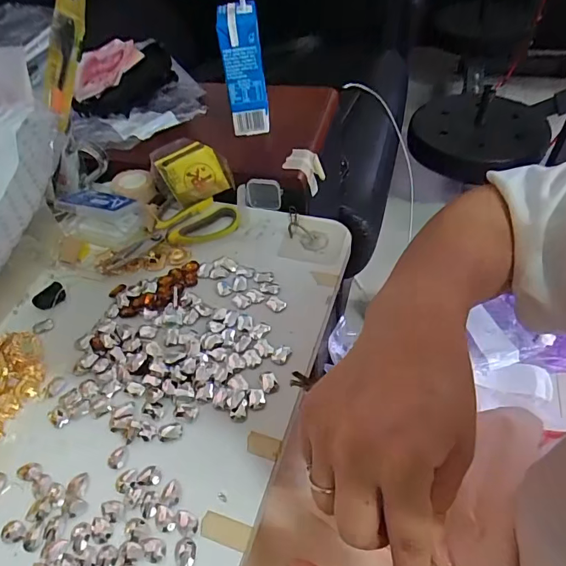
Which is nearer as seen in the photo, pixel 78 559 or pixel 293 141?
pixel 78 559

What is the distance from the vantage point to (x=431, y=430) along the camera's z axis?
0.18 meters

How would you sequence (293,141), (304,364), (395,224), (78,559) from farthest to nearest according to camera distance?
(395,224), (293,141), (304,364), (78,559)

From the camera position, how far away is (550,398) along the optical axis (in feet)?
2.65

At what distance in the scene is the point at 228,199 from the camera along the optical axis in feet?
1.59

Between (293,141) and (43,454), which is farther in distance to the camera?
(293,141)

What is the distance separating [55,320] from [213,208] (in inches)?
7.58

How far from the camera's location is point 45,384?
0.34 metres

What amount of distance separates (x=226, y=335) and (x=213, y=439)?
88 mm

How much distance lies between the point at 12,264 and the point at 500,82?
1.62m

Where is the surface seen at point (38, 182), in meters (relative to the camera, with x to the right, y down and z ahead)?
(-0.207, -0.084, 0.371)

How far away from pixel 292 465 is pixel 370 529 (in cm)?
15.7

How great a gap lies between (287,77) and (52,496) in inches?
46.40

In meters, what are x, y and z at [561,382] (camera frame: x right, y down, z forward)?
(0.511, 0.185, 0.815)

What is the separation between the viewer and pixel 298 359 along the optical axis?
345mm

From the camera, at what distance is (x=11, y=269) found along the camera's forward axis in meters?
0.42

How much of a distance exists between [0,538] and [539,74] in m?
1.94

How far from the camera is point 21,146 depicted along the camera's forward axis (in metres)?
0.38

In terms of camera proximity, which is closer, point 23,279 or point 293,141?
point 23,279

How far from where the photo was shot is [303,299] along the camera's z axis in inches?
15.18

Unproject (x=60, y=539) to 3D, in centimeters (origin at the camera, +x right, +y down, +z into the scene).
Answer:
(-14.1, 16.2, 26.3)

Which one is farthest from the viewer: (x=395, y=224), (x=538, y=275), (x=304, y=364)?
(x=395, y=224)

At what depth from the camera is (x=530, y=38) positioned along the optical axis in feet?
5.01
